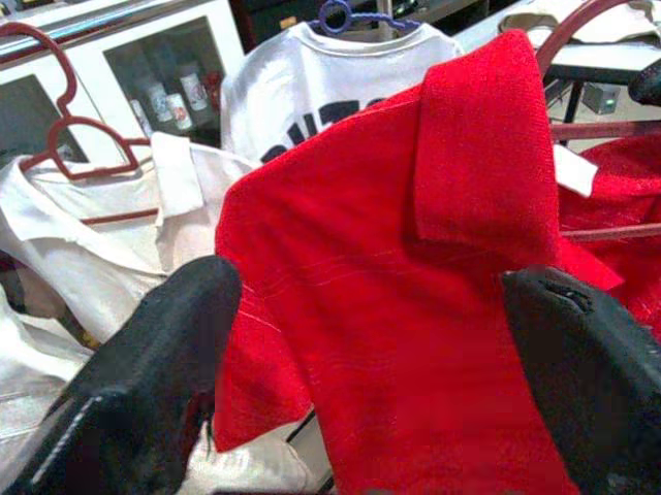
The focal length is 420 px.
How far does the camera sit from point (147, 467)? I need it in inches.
Its depth is about 2.5 inches.
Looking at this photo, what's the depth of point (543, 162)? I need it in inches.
I'd estimate 6.0 inches.
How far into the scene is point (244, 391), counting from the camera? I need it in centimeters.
29.9 centimeters, roughly.
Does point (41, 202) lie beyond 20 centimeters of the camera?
yes
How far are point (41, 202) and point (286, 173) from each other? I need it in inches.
I'd say 14.2 inches.
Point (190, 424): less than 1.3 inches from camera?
no
